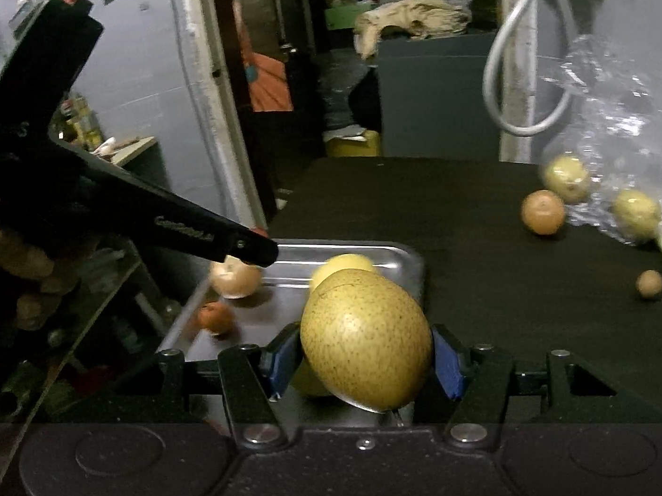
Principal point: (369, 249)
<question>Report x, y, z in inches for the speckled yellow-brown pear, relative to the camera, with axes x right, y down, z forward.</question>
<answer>(0.0, 1.3, 4.6)</answer>
